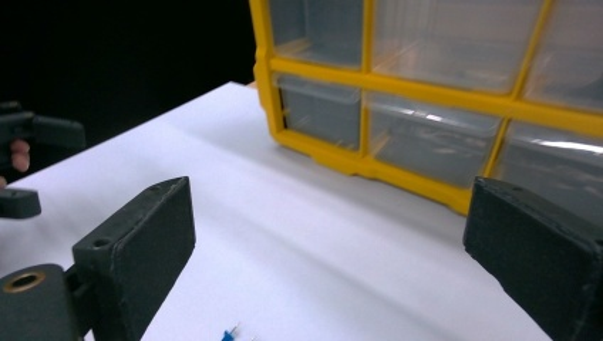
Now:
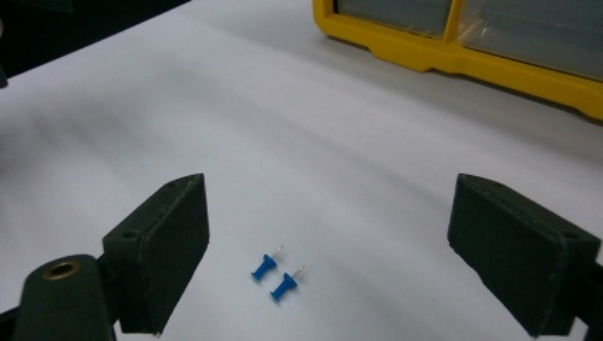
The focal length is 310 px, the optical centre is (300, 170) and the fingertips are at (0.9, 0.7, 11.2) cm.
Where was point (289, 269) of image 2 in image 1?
out of view
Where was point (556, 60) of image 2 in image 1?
[433, 172]
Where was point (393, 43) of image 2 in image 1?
[327, 154]
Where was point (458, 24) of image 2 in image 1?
[370, 144]
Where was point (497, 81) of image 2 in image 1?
[400, 184]
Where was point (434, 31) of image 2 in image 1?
[355, 147]
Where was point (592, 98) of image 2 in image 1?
[455, 200]
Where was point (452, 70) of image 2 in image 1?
[370, 175]
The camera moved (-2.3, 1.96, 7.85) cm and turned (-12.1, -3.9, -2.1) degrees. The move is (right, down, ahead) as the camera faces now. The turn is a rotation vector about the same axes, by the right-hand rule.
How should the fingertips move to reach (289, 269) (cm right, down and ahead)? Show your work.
In image 1: out of view, so can't triangulate
Depth by eye ≈ 16.5 cm
Right of the camera = (x - centre x) · depth / focal length = (289 - 300) · 16.5 / 310 = -0.6 cm
Down from the camera = (y - centre y) · depth / focal length = (269 - 170) · 16.5 / 310 = 5.3 cm
Offset = (right, down, depth) - fingertips = (-0.6, 5.3, 16.5) - (0.9, 0.7, 11.2) = (-1.5, 4.6, 5.3) cm
Between the fingers? no
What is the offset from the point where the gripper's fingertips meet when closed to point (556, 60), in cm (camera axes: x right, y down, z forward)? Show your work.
In image 1: (433, 172)
Lens distortion: small
Corrected for the turn = (433, 172) rotated by (12.1, 3.9, 2.1) degrees = (463, 110)
Disparity in x = 463 - 556 = -93 px
Pixels from centre = 463 - 300 = 163 px
Depth = (focal length · move right - pixels from centre · move ahead) / disparity = (310 · (-2.3) - 163 · 7.85) / (-93) = (-713 - 1279.55) / (-93) = -1992.55 / (-93) = 21.4 cm
Right of the camera ≈ 17.9 cm
Down from the camera ≈ -7.7 cm
Offset = (right, down, depth) - fingertips = (17.9, -7.7, 21.4) - (0.9, 0.7, 11.2) = (17.0, -8.4, 10.2) cm
Between the fingers? no
